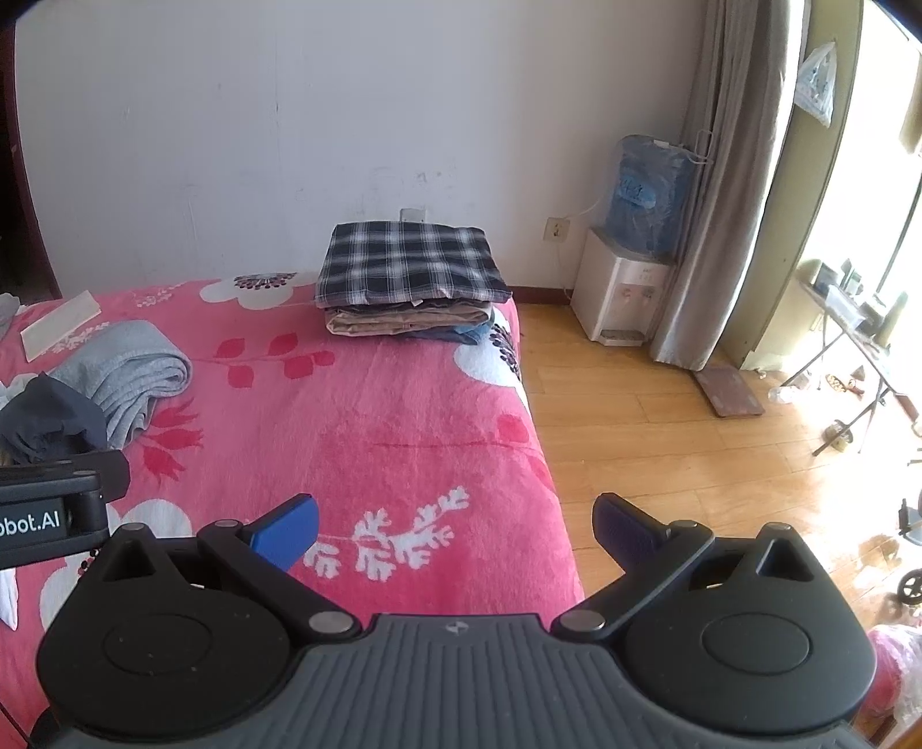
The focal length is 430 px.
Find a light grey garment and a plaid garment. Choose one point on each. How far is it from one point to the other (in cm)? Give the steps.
Light grey garment: at (129, 365), depth: about 40.8 cm
Plaid garment: at (376, 261), depth: about 54.7 cm
Offset across the image: about 31.9 cm
Depth offset = 54.7 - 40.8 = 13.9 cm
Distance = sqrt(offset across the image^2 + depth offset^2) = sqrt(31.9^2 + 13.9^2) = 34.8 cm
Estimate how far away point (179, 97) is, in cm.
87.0
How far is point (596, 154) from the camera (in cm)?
114.1
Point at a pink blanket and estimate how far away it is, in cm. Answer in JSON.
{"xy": [414, 446], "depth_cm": 44.2}
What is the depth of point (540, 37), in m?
0.89
